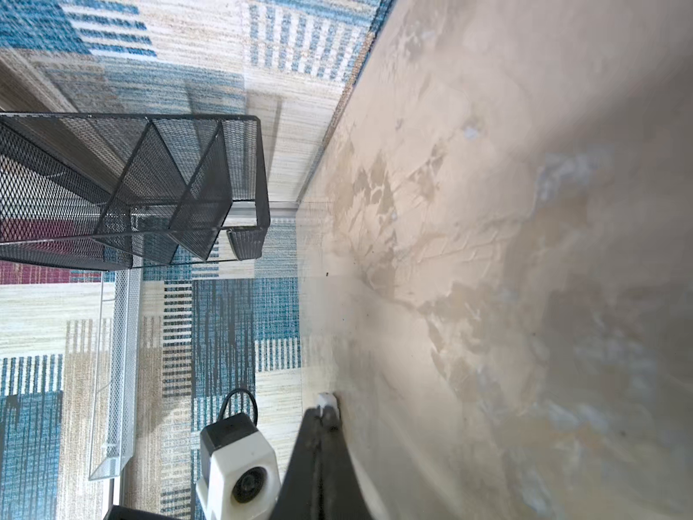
Measure the surface at (299, 266) to the surface at (619, 137), straight line. [cm] Leave out the unit.
56.6
the depth at the surface at (299, 266) (cm)? Leave out the unit.
62.0
Is the surface at (550, 247) in front of the surface at (469, 45), as seen from the camera? True or false?
true
